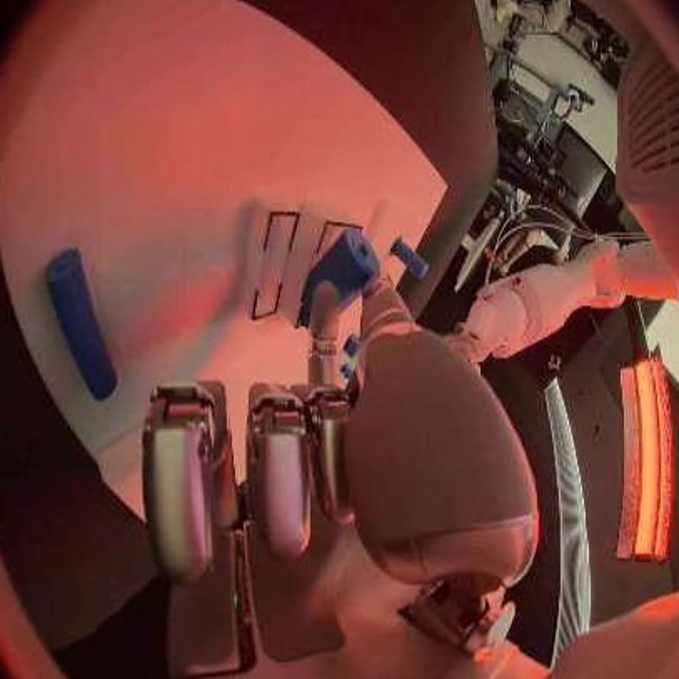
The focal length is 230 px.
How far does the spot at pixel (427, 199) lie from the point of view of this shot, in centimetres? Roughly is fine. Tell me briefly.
It's about 25 centimetres away.
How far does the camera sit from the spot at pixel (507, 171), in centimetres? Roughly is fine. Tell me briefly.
47 centimetres, roughly.
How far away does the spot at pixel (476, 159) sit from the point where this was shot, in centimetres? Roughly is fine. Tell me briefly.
I'd estimate 30 centimetres.
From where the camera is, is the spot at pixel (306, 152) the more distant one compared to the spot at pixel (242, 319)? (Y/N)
N.
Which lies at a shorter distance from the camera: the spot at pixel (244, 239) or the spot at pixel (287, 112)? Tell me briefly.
Looks like the spot at pixel (287, 112).
